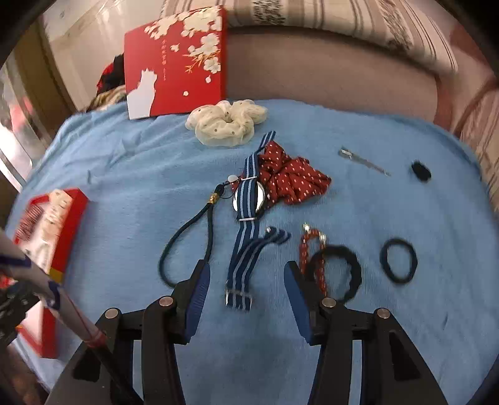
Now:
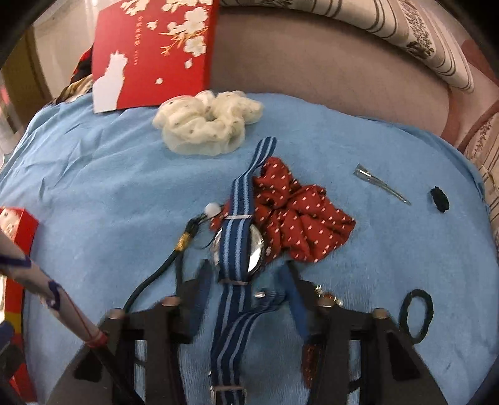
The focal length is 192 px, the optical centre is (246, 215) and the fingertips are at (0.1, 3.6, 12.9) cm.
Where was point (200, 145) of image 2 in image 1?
[222, 139]
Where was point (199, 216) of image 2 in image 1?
[224, 183]
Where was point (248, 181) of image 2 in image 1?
[254, 157]
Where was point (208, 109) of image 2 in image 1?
[226, 114]
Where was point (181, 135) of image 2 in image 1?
[208, 133]
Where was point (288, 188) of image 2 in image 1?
[281, 159]
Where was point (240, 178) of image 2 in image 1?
[250, 156]
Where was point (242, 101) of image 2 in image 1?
[251, 107]
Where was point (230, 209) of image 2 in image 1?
[244, 175]
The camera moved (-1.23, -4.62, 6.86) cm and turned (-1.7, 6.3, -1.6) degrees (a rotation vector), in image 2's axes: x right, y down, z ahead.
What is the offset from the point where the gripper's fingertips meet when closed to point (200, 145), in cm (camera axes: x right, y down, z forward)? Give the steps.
Same point in image 1: (222, 139)
Lens distortion: too large to triangulate
Estimated depth ≈ 18.3 cm
Right of the camera ≈ -4.7 cm
Down from the camera ≈ -7.1 cm
Offset = (right, down, depth) − fingertips = (-4.7, -7.1, 18.3) − (0.1, 3.6, 12.9) = (-4.8, -10.7, 5.4) cm
Would closing now pinch that exact spot? no
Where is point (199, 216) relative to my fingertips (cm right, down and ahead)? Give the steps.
Same point in image 1: (224, 183)
Lens distortion: small
Without the rotation = (224, 183) rotated by (1.7, -6.3, 1.6) degrees = (203, 176)
Shift in y = 176 − 216 = -40 px
Pixels from centre = 176 − 215 = -39 px
Depth = (focal length × move down − pixels from centre × move ahead) ÷ shift = (192 × (-4.62) − (-39) × 6.86) ÷ (-40) = (-887.04 − (-267.54)) ÷ (-40) = -619.5 ÷ (-40) = 15.5 cm
Right of the camera = (x − centre x) × depth ÷ focal length = (199 − 246) × 15.5 ÷ 192 = -3.8 cm
Down from the camera = (y − centre y) × depth ÷ focal length = (216 − 215) × 15.5 ÷ 192 = 0.1 cm
Offset = (right, down, depth) − fingertips = (-3.8, 0.1, 15.5) − (0.1, 3.6, 12.9) = (-3.9, -3.5, 2.6) cm
Would closing now pinch that exact spot? no
